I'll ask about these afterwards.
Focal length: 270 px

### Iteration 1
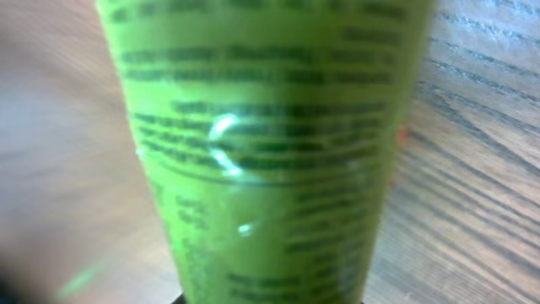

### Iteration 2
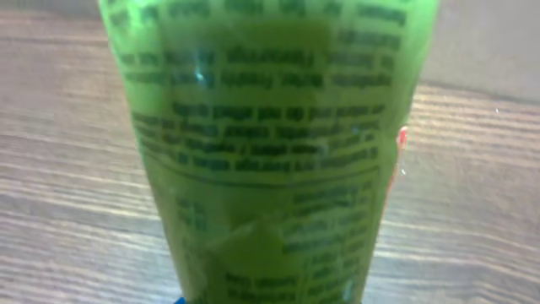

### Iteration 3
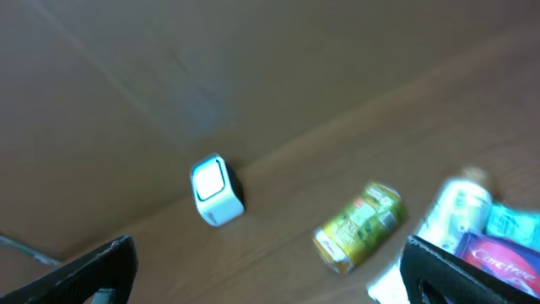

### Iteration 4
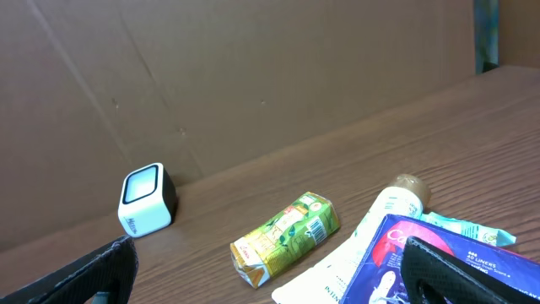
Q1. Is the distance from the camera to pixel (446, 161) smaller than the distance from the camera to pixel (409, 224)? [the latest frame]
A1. No

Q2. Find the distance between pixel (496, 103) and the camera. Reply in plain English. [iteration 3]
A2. It's about 44.5cm away.

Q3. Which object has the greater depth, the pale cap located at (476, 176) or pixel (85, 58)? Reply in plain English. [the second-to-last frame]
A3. Looks like pixel (85, 58).

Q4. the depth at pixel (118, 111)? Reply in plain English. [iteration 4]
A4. 59.5cm from the camera.

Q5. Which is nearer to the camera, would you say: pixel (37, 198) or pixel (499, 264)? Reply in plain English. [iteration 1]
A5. Pixel (499, 264) is closer to the camera.

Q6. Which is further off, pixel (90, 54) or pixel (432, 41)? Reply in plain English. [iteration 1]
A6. pixel (90, 54)

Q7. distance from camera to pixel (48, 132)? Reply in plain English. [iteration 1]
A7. Close to 20.8cm.

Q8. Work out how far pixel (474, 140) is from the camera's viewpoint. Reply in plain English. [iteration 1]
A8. It's about 9.7cm away.

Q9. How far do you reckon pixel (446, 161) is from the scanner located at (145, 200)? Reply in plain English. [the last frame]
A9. About 50.2cm apart.

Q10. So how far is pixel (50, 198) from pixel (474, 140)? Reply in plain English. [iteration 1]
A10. Roughly 31.2cm.

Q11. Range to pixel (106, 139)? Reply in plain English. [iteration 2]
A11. It's about 20.5cm away.

